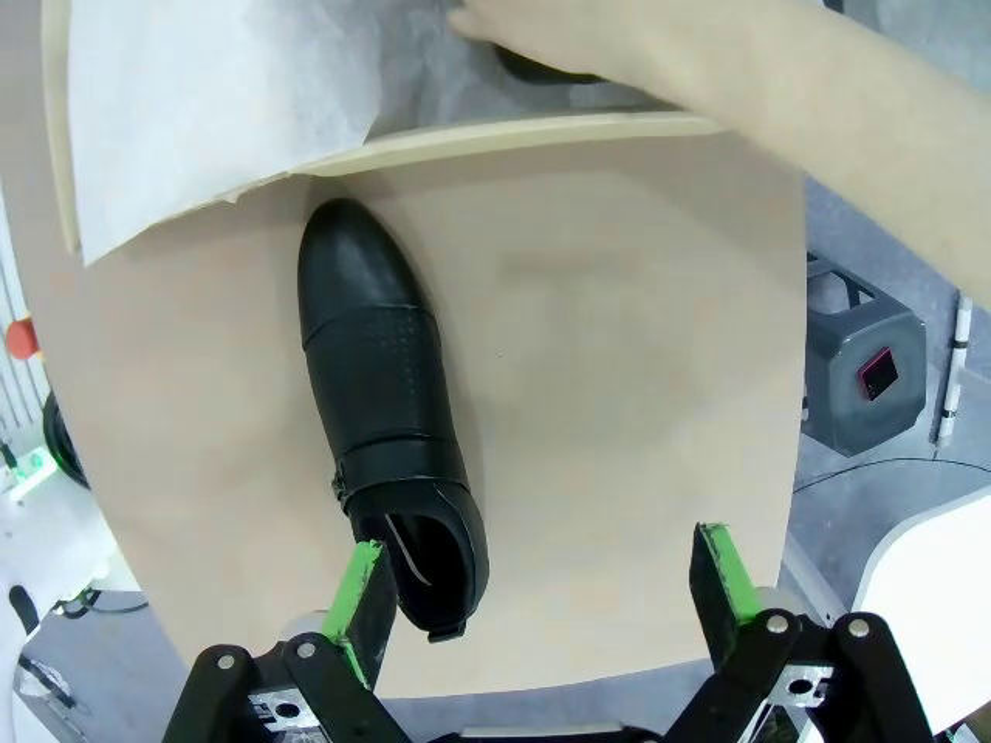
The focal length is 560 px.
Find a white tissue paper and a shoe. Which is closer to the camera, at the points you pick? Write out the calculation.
White tissue paper: at (202, 99), depth ≈ 20.0 cm
Shoe: at (366, 316), depth ≈ 30.5 cm
Comparison: 20.0 < 30.5
Closer: white tissue paper
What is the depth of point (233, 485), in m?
0.40
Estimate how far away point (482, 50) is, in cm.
27.6
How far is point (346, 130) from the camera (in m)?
0.20
